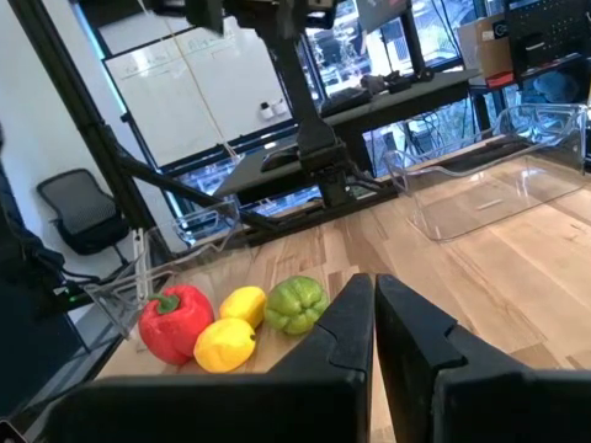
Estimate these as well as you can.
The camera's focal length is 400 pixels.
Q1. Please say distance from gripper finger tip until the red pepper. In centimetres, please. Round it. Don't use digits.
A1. thirty-nine centimetres

